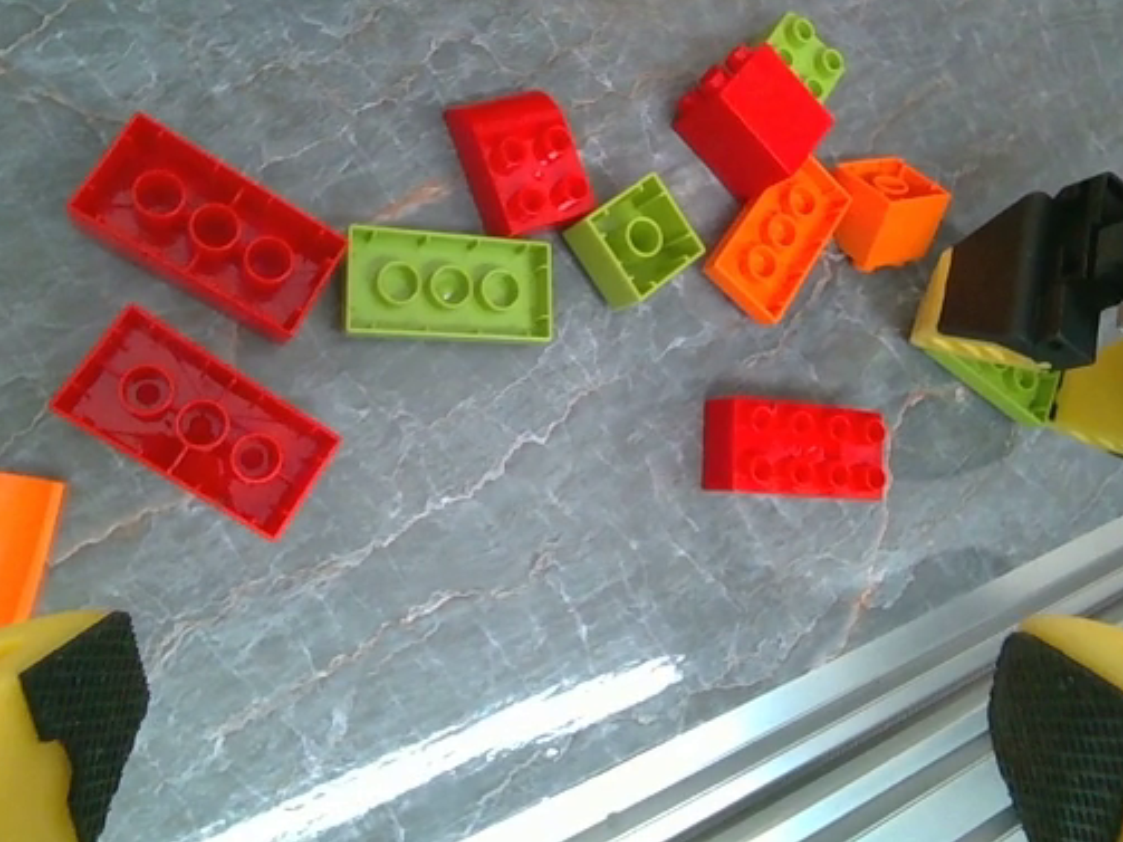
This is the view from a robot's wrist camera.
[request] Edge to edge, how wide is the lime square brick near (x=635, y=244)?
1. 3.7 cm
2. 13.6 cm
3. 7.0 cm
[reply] 1
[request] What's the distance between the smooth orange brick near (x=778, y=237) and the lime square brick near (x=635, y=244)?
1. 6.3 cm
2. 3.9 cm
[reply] 1
